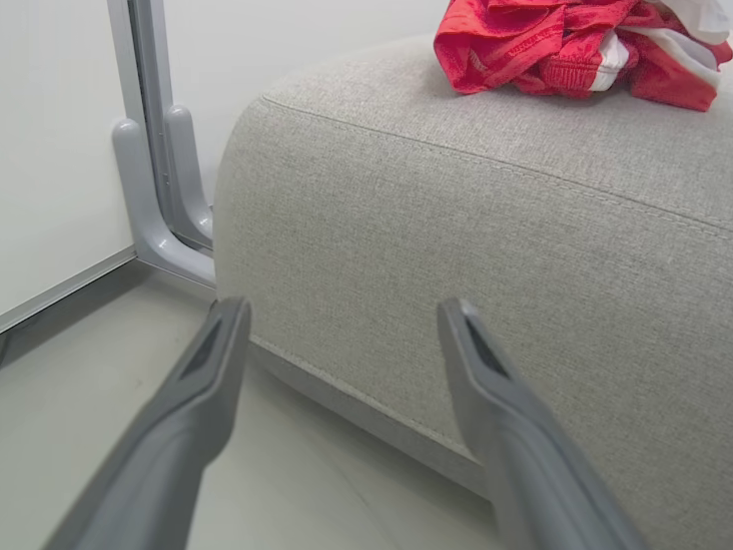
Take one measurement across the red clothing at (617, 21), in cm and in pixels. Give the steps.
Physical size ≈ 16.9 cm
Edges: (442, 21), (727, 21)
Apparent size = 727 - 442 = 285 px
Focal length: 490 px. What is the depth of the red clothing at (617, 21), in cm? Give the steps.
Depth = focal length * physical size / apparent size = 490 * 16.9 / 285 = 29.1 cm
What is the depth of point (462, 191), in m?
0.30
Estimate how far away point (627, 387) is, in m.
0.28
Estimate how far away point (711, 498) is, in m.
0.28
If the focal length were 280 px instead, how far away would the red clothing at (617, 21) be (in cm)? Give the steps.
Depth = focal length * physical size / apparent size = 280 * 16.9 / 285 = 16.6 cm
